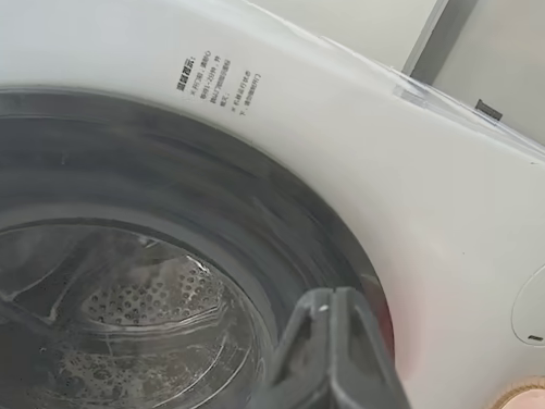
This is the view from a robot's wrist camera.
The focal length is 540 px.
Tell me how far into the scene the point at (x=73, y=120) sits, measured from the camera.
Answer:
The estimated depth of the point at (x=73, y=120) from the camera is 13.9 in.
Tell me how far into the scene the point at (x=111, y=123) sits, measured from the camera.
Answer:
The estimated depth of the point at (x=111, y=123) from the camera is 14.0 in.
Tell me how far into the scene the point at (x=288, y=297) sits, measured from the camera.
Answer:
The estimated depth of the point at (x=288, y=297) from the camera is 16.9 in.
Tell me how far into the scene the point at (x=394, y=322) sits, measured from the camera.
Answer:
The estimated depth of the point at (x=394, y=322) from the camera is 17.8 in.
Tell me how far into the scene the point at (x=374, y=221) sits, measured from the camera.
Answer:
The estimated depth of the point at (x=374, y=221) from the camera is 16.5 in.
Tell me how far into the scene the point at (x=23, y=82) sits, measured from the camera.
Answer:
The estimated depth of the point at (x=23, y=82) from the camera is 14.1 in.
